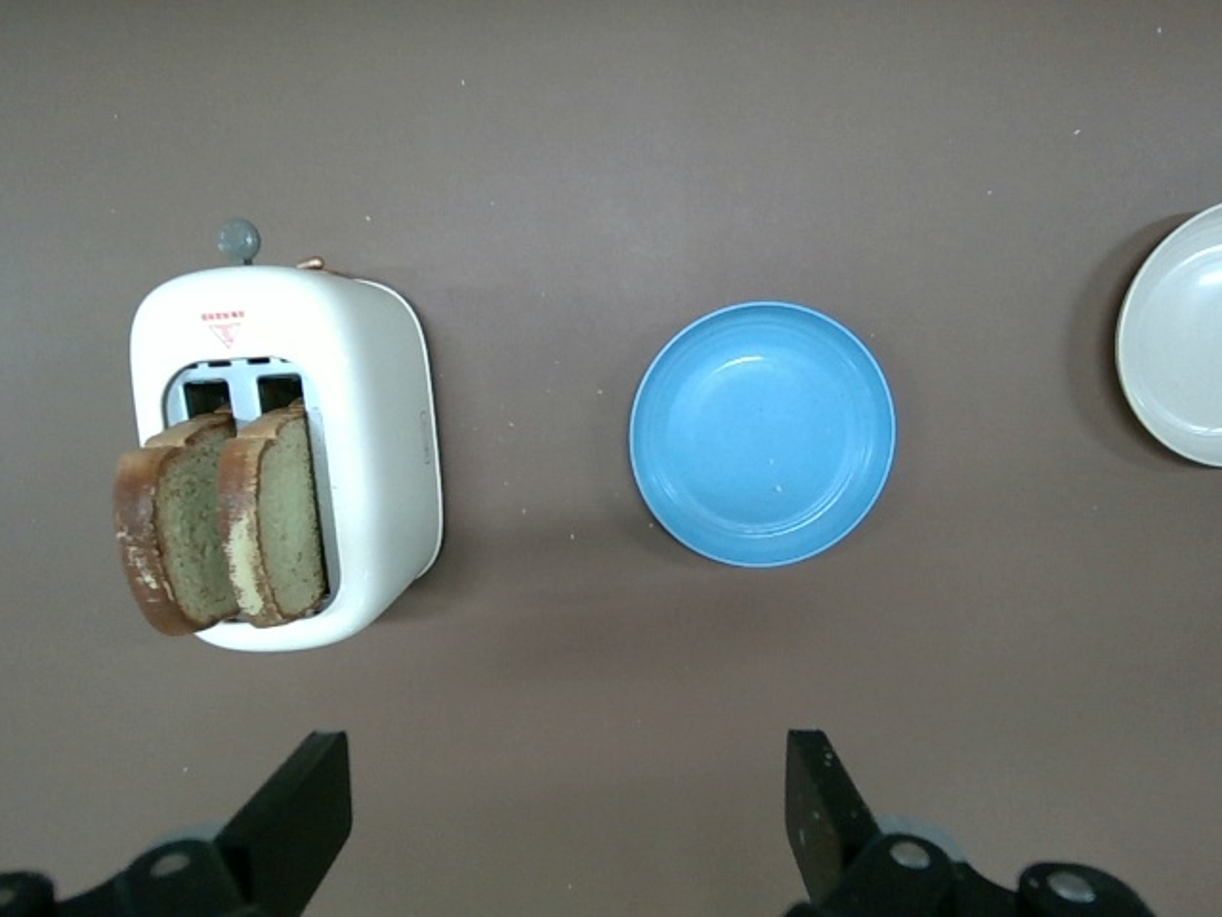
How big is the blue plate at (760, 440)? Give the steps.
Physical size: about 19.8 cm
Edges: (762, 302), (762, 566)
Size in pixels = 566 - 302 = 264 px
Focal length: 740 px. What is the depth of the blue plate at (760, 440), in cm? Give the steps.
Distance = focal length * physical size / size in pixels = 740 * 19.8 / 264 = 55.5 cm
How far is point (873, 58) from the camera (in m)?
0.53
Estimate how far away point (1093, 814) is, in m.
0.62
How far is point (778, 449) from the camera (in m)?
0.57
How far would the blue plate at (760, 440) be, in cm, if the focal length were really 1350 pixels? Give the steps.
Distance = focal length * physical size / size in pixels = 1350 * 19.8 / 264 = 101.2 cm
